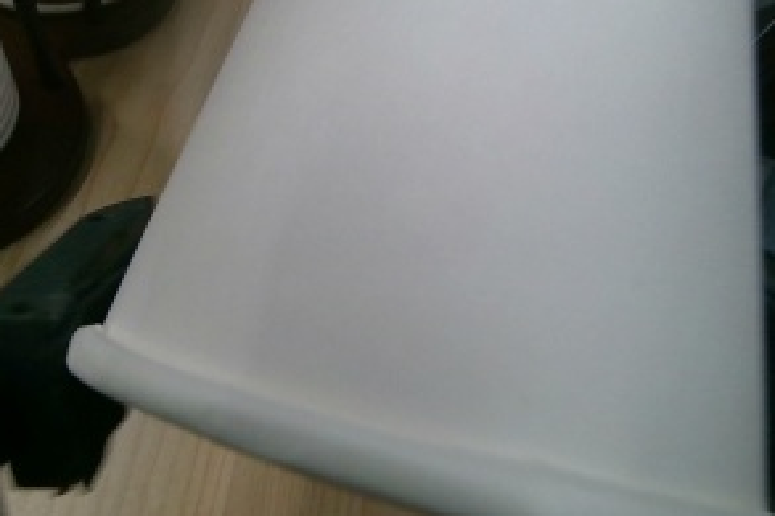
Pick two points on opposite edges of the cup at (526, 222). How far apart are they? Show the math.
True size ≈ 7.7 cm
Endpoints: (152, 222), (760, 222)
Size in the image = 760 - 152 = 608 px
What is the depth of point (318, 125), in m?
0.07
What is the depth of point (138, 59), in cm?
24.7
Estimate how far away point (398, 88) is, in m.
0.07
